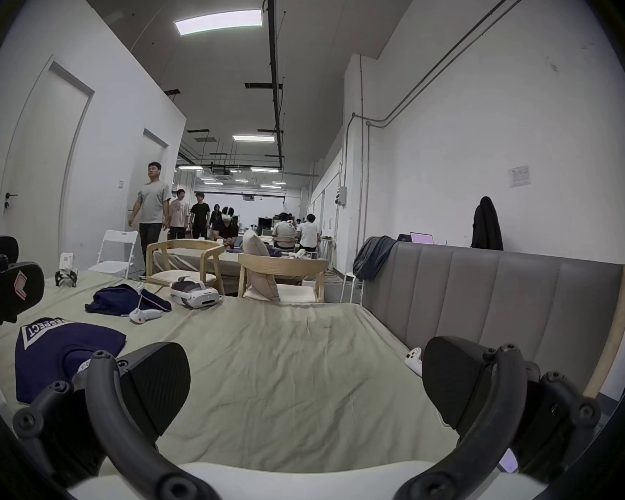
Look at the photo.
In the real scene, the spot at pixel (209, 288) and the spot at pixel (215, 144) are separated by 8.49 meters, point to point.
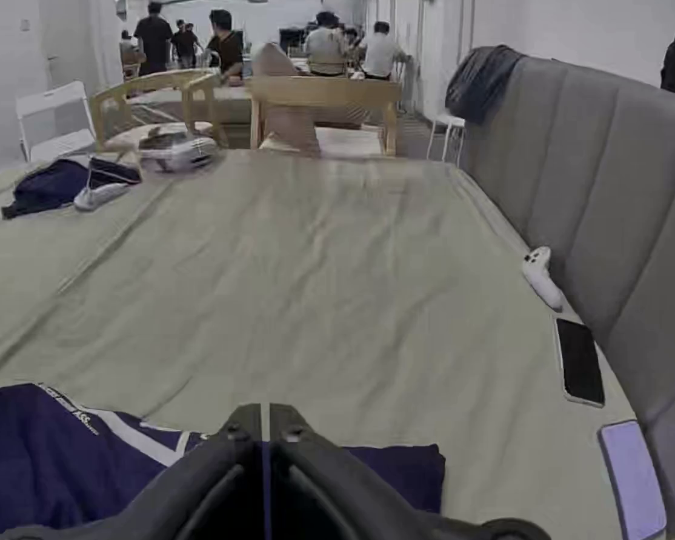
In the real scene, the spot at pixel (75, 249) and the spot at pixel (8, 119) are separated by 2.43 meters, point to point.
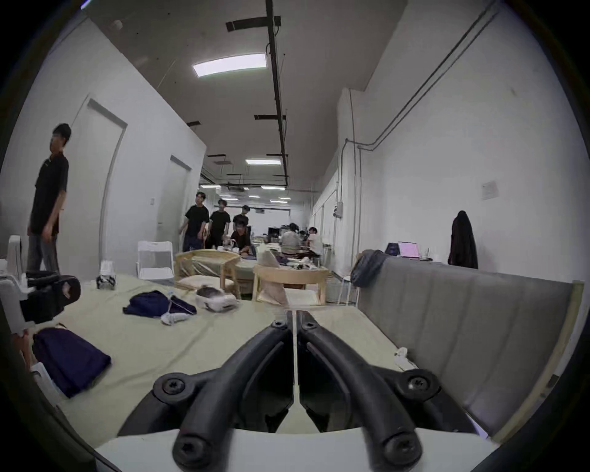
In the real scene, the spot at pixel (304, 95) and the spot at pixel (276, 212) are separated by 4.81 meters, point to point.
